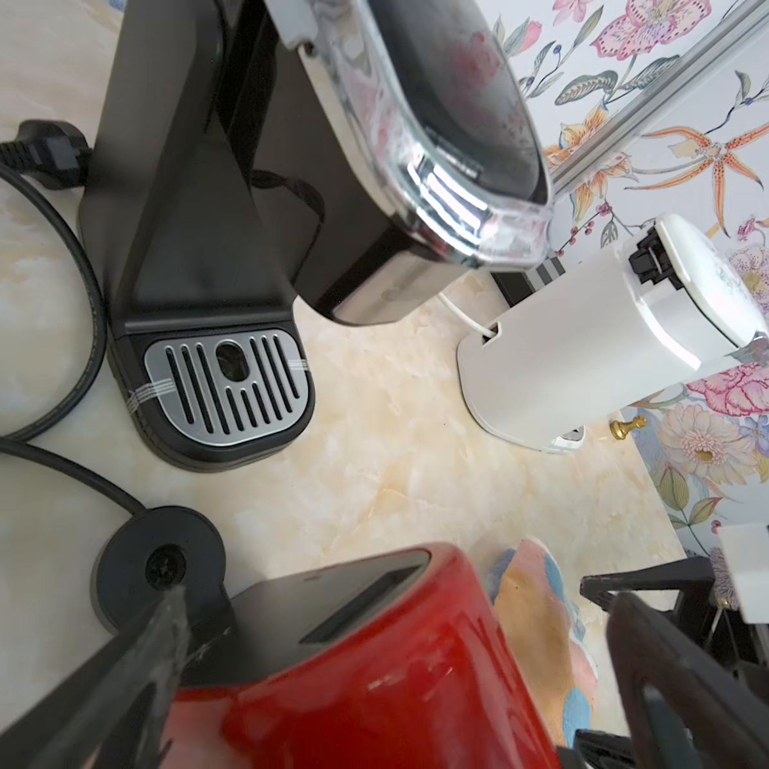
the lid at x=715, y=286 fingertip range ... 349 millimetres
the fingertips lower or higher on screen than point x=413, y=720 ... higher
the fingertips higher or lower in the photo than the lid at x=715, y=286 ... lower
